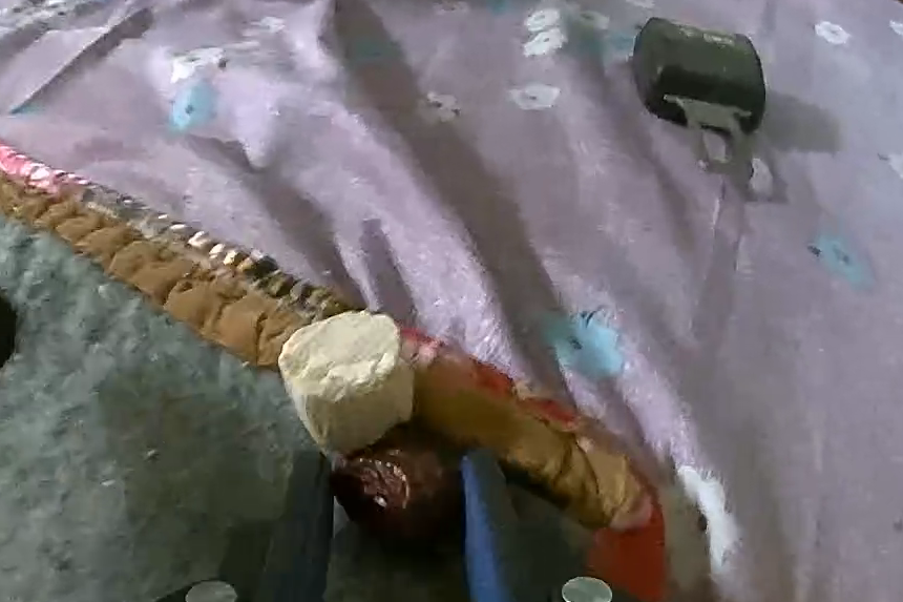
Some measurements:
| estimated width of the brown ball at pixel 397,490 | 2.2cm |
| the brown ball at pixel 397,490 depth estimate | 11.4cm |
